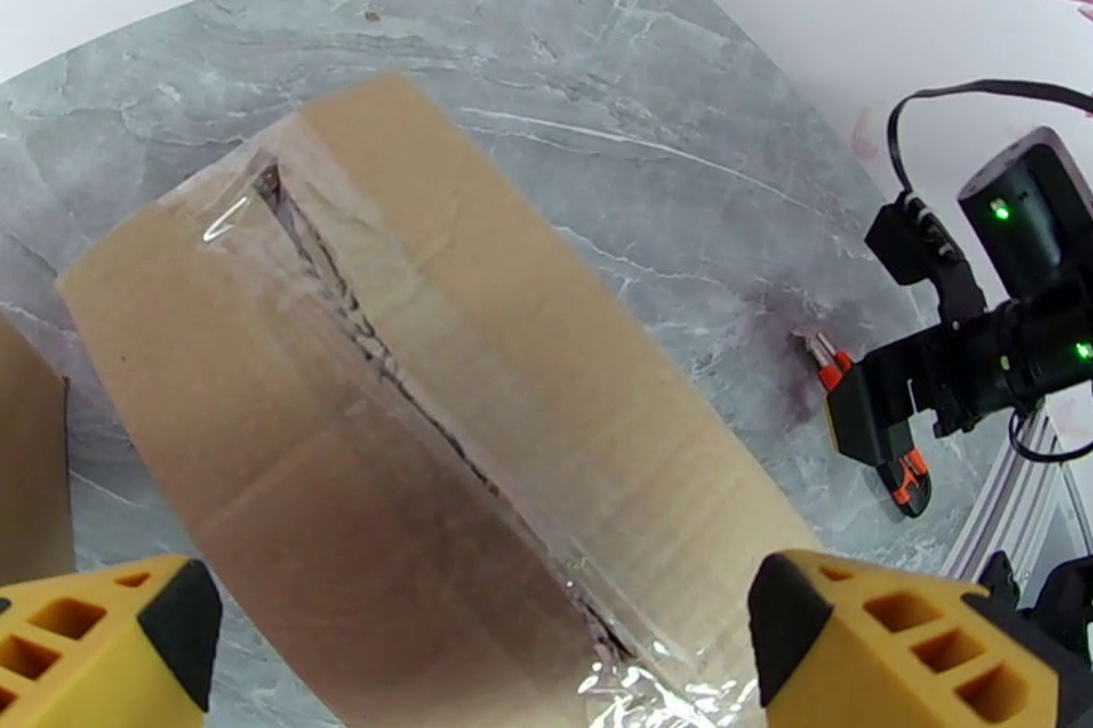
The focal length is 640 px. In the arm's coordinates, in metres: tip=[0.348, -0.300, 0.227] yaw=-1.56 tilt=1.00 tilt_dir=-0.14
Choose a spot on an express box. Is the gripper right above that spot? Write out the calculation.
Express box: pixel (399, 387)
Where the gripper would land: (449, 596)
Gap right in the image ≈ -0.013 m
Gap up in the image ≈ 0.050 m
Image right, in the arm's axes = (cos(yaw), sin(yaw)) = (cos(-1.56), sin(-1.56)) = (0.011, -1.000)
Image up, in the arm's axes = (-sin(yaw), cos(yaw)) = (1.000, 0.011)
Move = gap right * image right + gap up * image up = -0.013 * (0.011, -1.000) + 0.050 * (1.000, 0.011) = (0.050, 0.014) m
Target = tip + move = (0.348, -0.300) + (0.050, 0.014) = (0.398, -0.286) m
Distance to move = sqrt(0.050^2 + 0.014^2) = 0.052 m
Lined up (within 0.02 m)? 0.052 >= 0.02, so no
